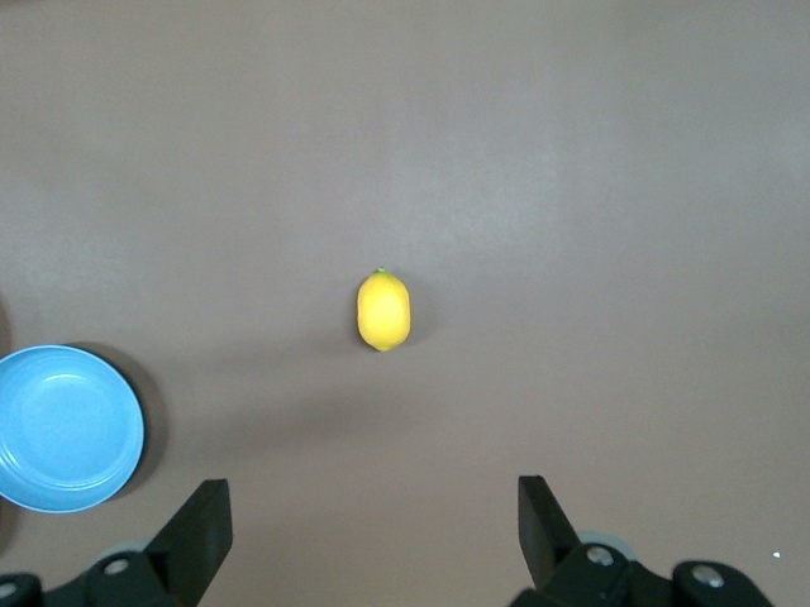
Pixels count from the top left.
What's the distance to the blue plate from the camera position in inches?

Estimated at 22.3 inches.

What's the distance to the lemon from the camera position in inches?

Estimated at 20.7 inches.

How far should the jaws open to grab the lemon in inches?

Close to 2.2 inches.

How long is it, the lemon in inches?

Around 3.6 inches long.

